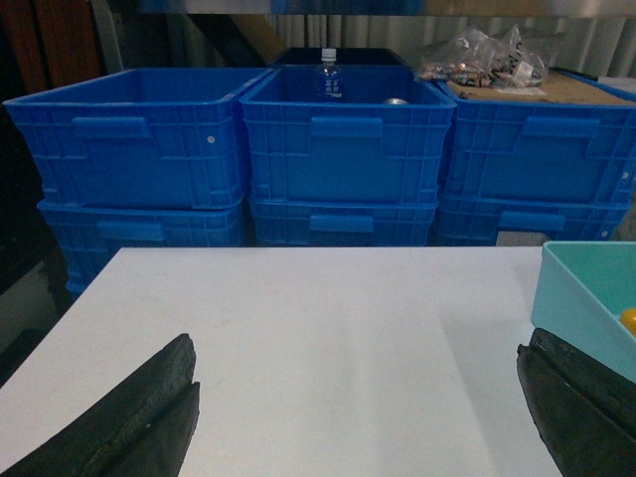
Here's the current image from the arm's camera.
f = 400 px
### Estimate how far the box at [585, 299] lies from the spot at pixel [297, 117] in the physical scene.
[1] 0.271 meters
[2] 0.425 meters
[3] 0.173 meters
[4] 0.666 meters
2

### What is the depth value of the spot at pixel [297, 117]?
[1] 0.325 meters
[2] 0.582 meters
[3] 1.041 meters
2

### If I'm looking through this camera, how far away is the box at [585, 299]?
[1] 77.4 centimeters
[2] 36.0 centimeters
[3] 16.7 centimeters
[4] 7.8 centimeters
2

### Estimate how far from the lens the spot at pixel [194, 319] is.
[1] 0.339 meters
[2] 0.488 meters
2

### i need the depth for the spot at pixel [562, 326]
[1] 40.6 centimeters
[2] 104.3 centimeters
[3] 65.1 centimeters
1

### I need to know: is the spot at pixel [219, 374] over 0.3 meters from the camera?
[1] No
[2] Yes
2

